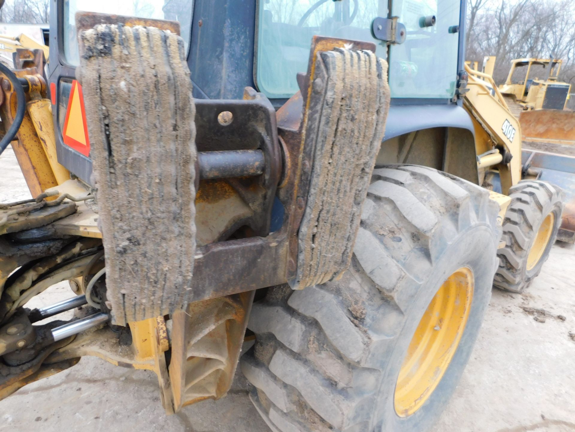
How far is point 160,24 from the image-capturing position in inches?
28.4

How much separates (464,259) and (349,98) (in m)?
1.01

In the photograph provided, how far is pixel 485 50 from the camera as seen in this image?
32.0m

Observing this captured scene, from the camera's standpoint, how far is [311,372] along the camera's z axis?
1346 millimetres

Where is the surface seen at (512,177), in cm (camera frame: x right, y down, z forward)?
(177, -30, 336)

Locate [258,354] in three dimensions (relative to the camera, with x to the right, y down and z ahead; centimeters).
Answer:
(-10, 49, 150)

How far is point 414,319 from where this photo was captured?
142 centimetres

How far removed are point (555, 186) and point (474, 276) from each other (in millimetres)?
2037

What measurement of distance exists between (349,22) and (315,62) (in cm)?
78

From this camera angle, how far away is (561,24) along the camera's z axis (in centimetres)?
3050

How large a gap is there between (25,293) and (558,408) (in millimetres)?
2561

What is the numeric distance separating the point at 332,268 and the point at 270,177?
11.1 inches

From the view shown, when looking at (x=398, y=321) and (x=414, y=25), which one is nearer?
(x=398, y=321)

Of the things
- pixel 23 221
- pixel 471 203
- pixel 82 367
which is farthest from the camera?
pixel 82 367

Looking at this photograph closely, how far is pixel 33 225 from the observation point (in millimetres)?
1266

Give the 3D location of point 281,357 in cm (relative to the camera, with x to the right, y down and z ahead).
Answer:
(-2, 46, 140)

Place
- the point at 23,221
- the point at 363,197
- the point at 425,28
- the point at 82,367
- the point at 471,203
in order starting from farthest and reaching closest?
1. the point at 82,367
2. the point at 425,28
3. the point at 471,203
4. the point at 23,221
5. the point at 363,197

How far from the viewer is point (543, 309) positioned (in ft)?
10.5

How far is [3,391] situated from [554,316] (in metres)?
3.36

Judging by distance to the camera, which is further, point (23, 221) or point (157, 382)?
point (157, 382)

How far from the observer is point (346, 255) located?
1.03 metres

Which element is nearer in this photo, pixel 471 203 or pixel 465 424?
pixel 471 203

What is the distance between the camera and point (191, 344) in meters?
1.29
